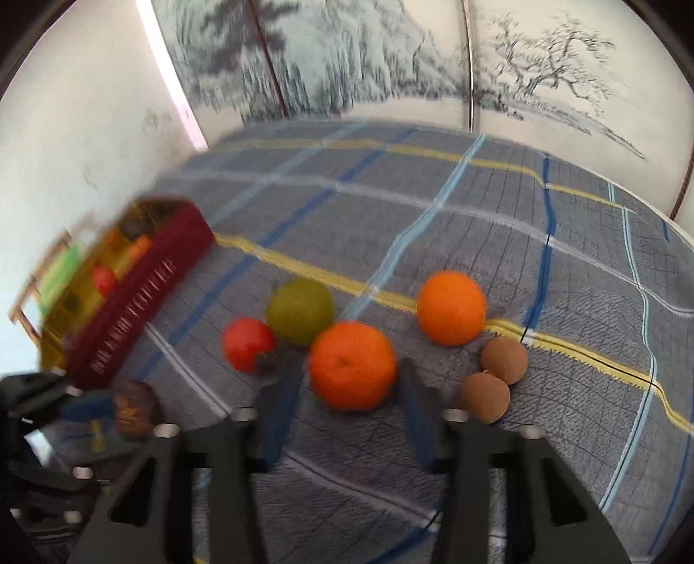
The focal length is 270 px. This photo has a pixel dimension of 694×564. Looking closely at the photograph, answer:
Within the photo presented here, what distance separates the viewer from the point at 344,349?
0.111 meters

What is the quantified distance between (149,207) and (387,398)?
35.9cm

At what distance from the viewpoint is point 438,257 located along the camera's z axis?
0.175 meters

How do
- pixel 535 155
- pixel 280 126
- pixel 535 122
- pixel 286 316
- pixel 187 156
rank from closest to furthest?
pixel 286 316 → pixel 535 155 → pixel 535 122 → pixel 280 126 → pixel 187 156

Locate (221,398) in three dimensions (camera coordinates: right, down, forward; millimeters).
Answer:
(-76, 62, 139)

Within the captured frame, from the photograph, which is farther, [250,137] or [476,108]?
[250,137]

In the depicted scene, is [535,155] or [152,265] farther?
[535,155]

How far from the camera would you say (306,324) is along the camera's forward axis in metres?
0.132

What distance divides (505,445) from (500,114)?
0.555 m

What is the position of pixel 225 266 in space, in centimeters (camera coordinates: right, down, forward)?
(-10.5, -2.4, 21.1)

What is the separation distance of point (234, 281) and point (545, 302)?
0.722 feet

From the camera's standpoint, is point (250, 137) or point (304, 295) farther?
point (250, 137)

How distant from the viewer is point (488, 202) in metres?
0.206

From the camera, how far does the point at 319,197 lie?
251 millimetres

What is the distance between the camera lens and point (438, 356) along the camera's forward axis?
0.436 feet

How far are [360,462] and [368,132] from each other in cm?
41.3

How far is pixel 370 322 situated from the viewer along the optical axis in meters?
0.155

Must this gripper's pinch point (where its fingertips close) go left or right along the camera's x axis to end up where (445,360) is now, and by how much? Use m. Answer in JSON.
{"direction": "right", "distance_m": 0.050}

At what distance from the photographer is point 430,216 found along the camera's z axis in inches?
8.04

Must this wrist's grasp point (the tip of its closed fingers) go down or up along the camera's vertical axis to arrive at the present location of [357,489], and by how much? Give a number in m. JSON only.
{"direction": "down", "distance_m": 0.051}

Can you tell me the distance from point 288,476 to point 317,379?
54 mm

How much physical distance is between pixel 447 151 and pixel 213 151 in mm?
503

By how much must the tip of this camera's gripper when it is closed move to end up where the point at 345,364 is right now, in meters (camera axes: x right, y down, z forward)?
(-0.002, -0.007, -0.022)

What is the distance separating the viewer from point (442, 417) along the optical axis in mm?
78

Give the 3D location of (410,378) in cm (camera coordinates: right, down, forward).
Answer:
(2.5, 3.4, 10.2)

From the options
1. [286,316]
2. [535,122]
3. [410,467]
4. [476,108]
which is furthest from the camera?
[476,108]

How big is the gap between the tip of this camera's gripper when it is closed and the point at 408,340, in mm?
37
